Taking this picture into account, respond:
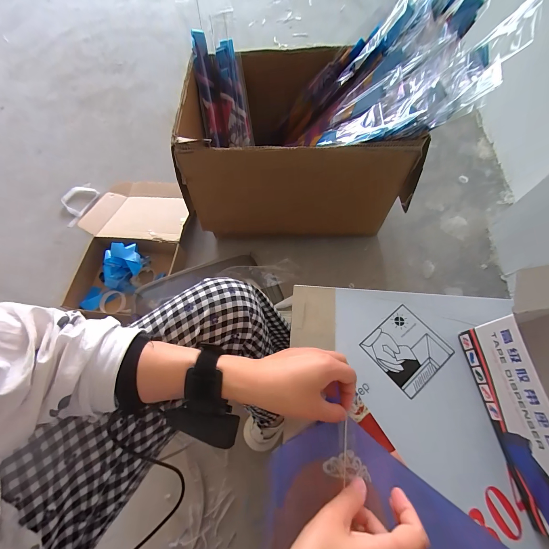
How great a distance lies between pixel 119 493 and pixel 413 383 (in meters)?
0.370

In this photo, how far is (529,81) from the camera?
1.062m

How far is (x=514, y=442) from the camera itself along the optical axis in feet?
0.953

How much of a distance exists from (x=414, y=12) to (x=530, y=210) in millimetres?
686

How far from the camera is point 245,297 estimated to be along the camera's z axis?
356 mm

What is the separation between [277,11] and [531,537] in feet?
7.806

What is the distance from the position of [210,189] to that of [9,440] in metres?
0.651

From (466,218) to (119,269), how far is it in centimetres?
123.3

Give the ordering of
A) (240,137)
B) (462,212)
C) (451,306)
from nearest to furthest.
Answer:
(451,306)
(240,137)
(462,212)

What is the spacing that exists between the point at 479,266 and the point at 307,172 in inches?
27.10

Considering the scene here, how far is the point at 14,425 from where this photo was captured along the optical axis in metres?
0.221

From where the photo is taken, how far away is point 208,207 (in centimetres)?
80.0

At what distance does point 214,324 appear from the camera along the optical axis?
0.322m

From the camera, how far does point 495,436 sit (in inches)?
12.57

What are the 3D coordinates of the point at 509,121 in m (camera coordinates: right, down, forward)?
(1.045, -0.682, 1.187)

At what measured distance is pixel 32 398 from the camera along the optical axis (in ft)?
0.766

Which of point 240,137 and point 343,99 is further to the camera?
point 240,137

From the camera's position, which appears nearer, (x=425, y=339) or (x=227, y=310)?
(x=227, y=310)

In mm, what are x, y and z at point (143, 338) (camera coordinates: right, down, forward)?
(-136, 66, 277)

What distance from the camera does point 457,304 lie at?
38.0 cm

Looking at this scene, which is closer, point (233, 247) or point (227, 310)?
point (227, 310)

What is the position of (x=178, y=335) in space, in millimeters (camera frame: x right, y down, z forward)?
(-113, 72, 313)

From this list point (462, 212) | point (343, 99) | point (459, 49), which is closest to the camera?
point (459, 49)
